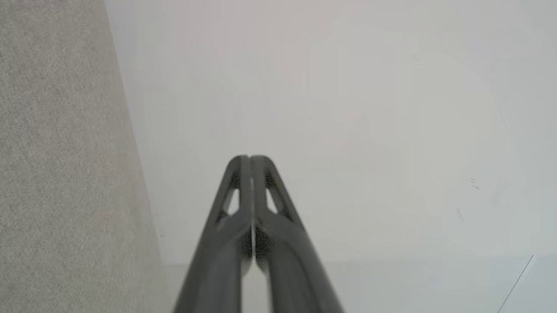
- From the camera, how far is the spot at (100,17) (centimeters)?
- 32.9 centimetres
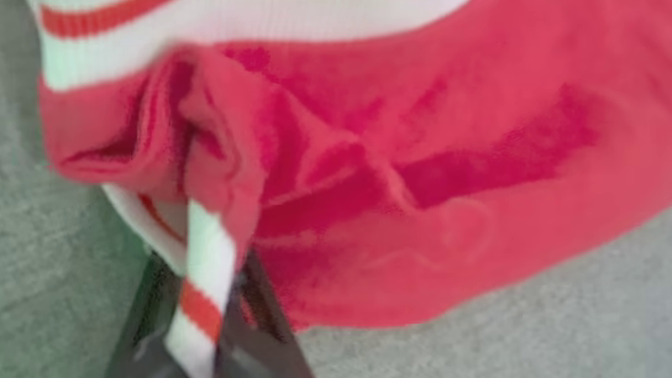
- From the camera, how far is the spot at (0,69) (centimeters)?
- 8.2 centimetres
